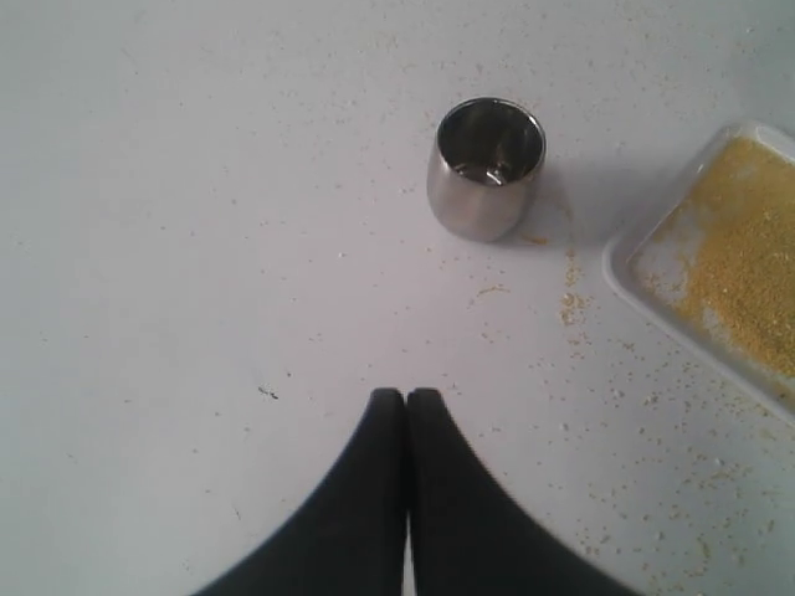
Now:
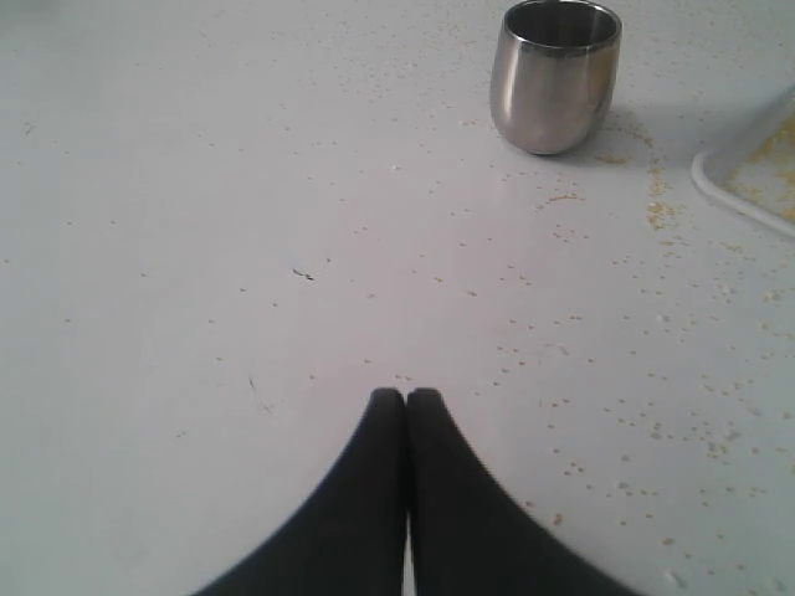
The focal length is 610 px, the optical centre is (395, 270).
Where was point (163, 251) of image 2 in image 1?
[137, 370]
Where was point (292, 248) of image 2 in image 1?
[255, 361]
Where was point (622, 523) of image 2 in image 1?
out of view
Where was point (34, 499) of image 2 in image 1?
out of view
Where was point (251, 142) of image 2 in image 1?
[200, 222]
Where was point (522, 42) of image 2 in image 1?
[454, 173]
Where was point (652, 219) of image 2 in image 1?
[565, 313]
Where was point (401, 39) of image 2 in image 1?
[338, 60]
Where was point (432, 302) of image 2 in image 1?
hidden
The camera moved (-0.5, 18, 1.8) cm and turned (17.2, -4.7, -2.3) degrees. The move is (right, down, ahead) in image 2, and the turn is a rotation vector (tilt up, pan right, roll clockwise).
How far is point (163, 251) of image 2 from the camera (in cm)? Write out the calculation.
Match in image 1: (137, 370)
Lens distortion: small
With the camera's turn undone = (137, 370) rotated by (-17.2, 4.7, 2.3) degrees = (165, 557)
Shift in y = 557 - 251 = 306 px
Pixels from centre = 557 - 270 = 287 px
Depth = (focal length * move down - pixels from centre * move ahead) / shift = (610 * 18 - 287 * 1.8) / 306 = (10980 - 516.6) / 306 = 10463.4 / 306 = 34.2 cm
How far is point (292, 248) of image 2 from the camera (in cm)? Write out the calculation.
Match in image 1: (255, 361)
Lens distortion: small
With the camera's turn undone = (255, 361) rotated by (-17.2, 4.7, 2.3) degrees = (289, 555)
Shift in y = 555 - 248 = 307 px
Pixels from centre = 555 - 270 = 285 px
Depth = (focal length * move down - pixels from centre * move ahead) / shift = (610 * 18 - 285 * 1.8) / 307 = (10980 - 513) / 307 = 10467 / 307 = 34.1 cm
